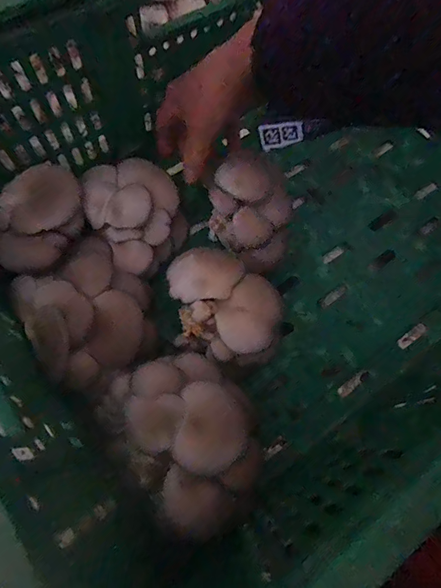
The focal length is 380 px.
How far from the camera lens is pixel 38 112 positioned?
0.325 meters

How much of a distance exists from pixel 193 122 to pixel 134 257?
0.453 ft

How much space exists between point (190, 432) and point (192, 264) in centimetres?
15.1

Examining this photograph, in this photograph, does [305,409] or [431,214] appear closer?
[305,409]

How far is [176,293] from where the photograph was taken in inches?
12.99

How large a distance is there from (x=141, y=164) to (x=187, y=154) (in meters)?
0.061

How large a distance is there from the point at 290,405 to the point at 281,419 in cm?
1.7

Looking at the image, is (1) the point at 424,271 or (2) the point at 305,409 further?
(1) the point at 424,271

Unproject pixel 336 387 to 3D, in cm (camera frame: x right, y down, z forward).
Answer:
(11.9, 9.6, 38.9)

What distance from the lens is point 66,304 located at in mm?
314

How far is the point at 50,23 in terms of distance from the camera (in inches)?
11.14

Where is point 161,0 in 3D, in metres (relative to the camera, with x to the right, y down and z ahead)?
(-0.049, -0.241, 0.311)

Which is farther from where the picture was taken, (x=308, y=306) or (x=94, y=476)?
(x=308, y=306)

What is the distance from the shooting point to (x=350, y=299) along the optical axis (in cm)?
42.7

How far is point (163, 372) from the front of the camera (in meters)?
0.281

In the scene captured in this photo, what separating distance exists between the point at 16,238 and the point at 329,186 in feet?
1.167

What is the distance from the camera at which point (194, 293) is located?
0.332m

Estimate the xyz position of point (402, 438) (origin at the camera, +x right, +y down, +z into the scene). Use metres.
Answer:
(0.175, 0.139, 0.365)

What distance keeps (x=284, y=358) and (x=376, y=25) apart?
0.450 meters

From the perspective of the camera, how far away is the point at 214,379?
30.5 centimetres

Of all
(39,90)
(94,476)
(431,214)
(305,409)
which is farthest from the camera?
(431,214)

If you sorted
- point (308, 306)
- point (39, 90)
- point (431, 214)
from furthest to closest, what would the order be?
point (431, 214)
point (308, 306)
point (39, 90)

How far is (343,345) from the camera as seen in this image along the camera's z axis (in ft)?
1.331
